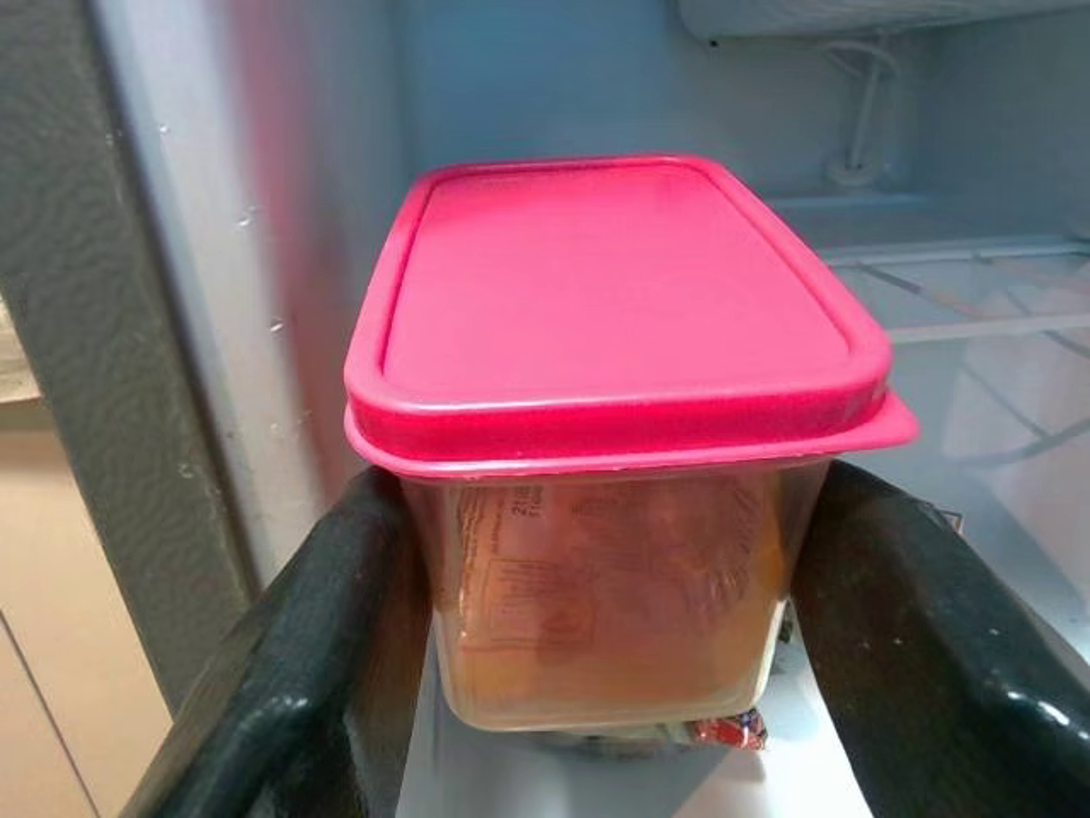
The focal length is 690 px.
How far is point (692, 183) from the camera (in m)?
0.134
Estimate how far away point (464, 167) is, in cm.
14.2
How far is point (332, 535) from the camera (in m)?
0.075
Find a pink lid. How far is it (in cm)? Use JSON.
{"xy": [588, 314], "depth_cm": 8.9}
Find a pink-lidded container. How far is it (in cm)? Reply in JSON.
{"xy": [610, 375], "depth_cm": 7.4}
